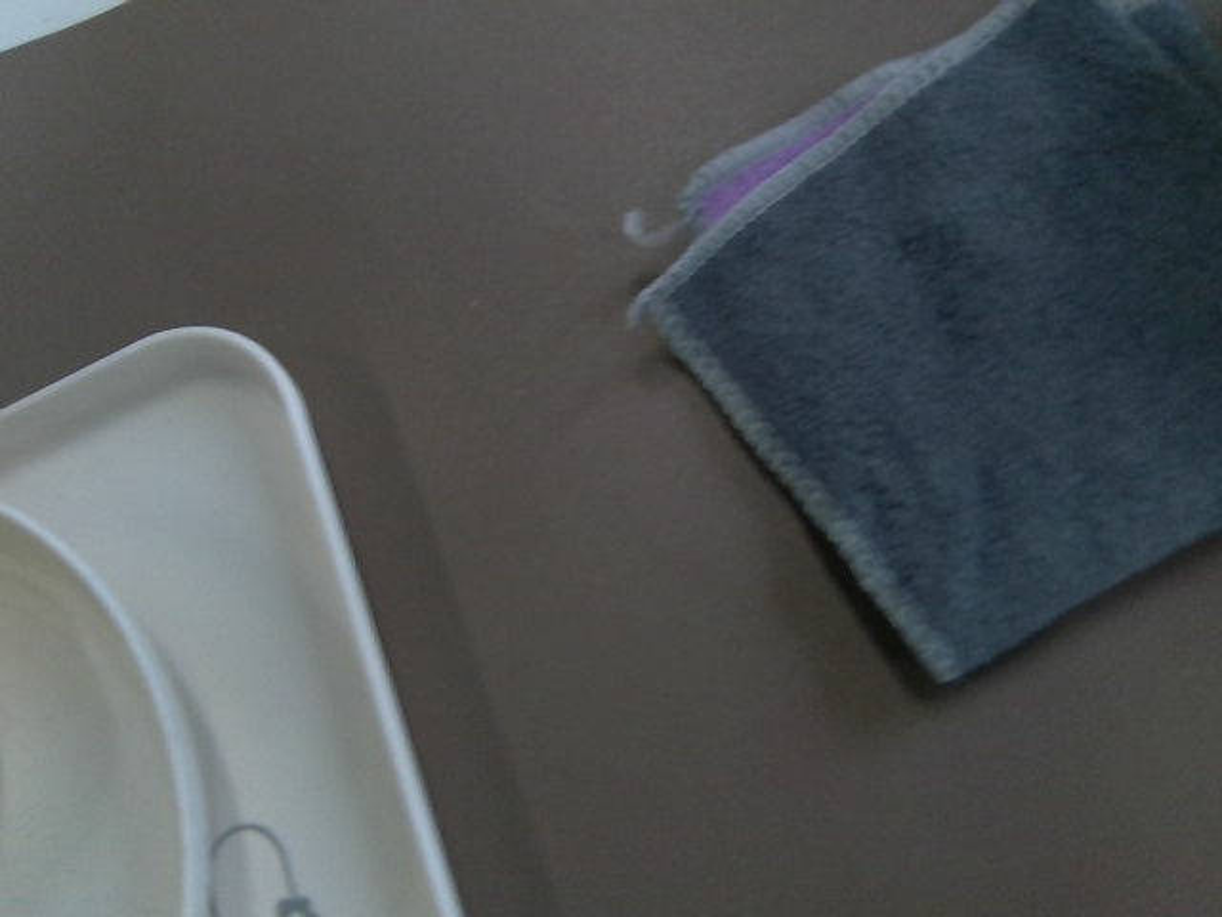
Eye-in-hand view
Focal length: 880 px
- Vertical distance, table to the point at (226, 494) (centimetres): 0
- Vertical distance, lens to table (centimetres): 20
